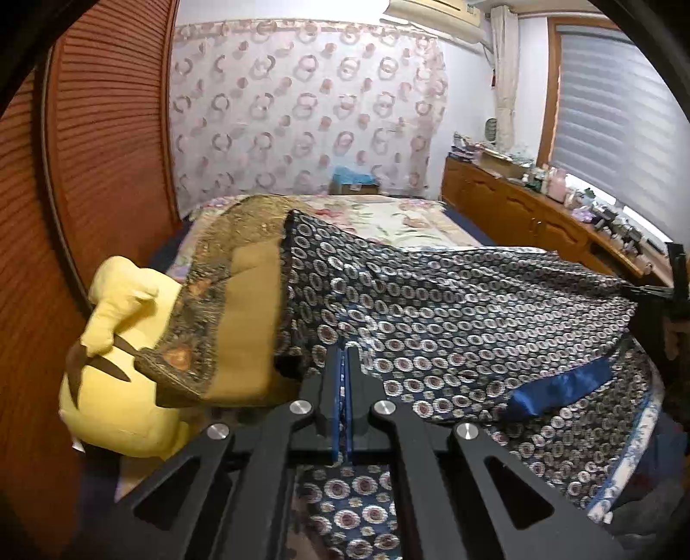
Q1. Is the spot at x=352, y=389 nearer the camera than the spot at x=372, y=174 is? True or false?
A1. true

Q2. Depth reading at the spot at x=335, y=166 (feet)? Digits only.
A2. 6.5

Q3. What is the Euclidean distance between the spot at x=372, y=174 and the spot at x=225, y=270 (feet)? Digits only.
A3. 6.7

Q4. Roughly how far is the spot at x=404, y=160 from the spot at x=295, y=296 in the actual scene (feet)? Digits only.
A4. 7.2

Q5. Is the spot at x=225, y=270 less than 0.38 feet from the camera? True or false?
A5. false

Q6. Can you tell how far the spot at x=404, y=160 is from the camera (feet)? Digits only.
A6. 6.7

